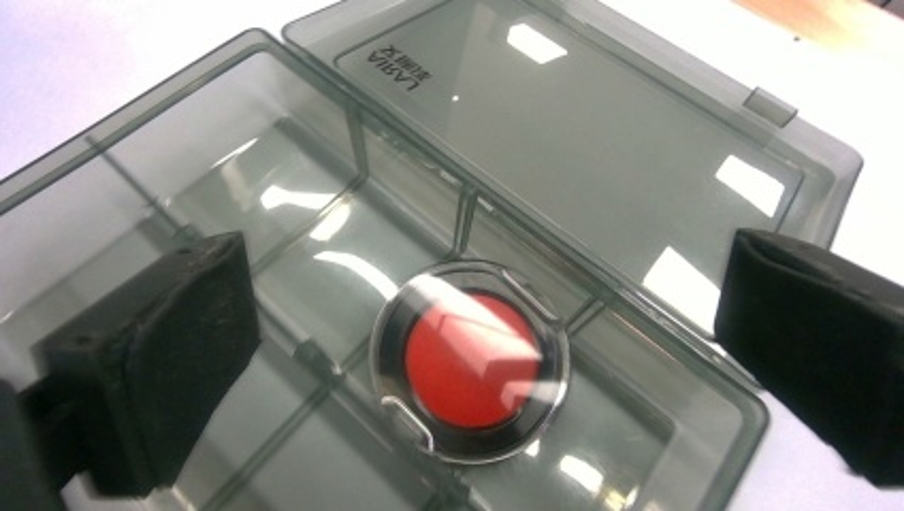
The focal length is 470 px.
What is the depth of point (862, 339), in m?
0.062
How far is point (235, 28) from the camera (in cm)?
21.7
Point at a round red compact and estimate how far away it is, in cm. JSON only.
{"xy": [470, 343], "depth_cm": 15.2}
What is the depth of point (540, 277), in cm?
15.7
